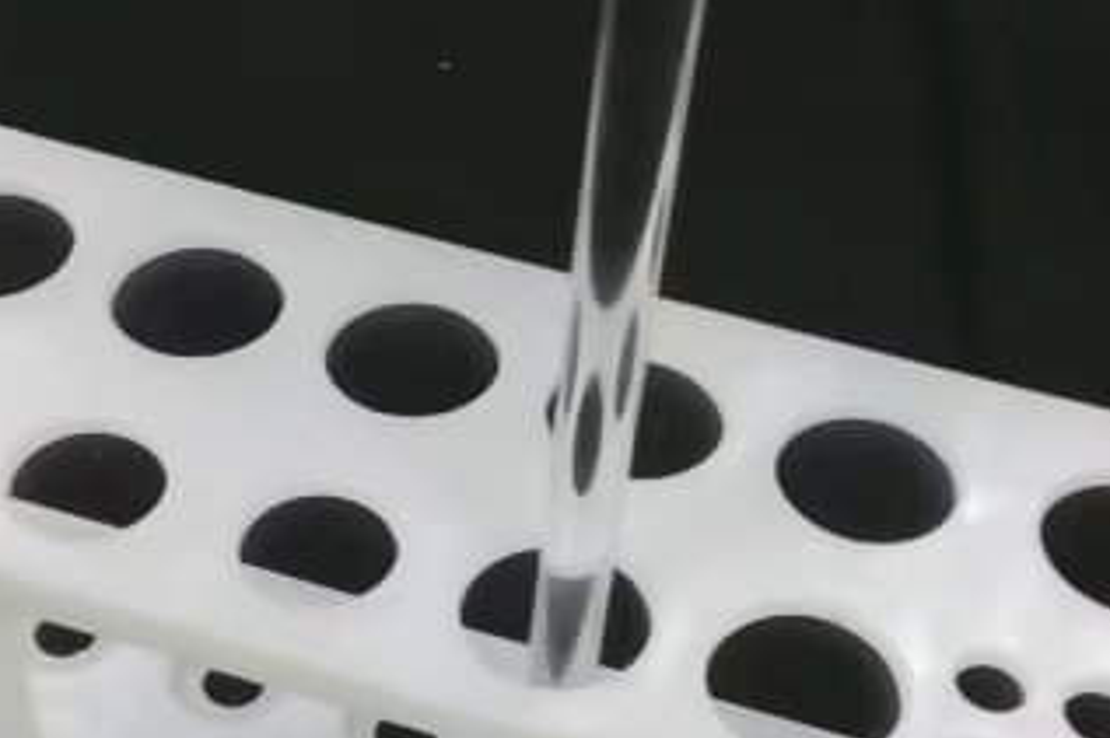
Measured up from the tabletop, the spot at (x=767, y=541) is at 3 inches.
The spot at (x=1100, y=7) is 0 inches above the tabletop.
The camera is 11 inches above the tabletop.
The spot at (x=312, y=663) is 3 inches above the tabletop.
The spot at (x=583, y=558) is 4 inches above the tabletop.
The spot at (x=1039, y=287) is 0 inches above the tabletop.
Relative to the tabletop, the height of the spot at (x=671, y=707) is 3 inches.
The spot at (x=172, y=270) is 3 inches above the tabletop.
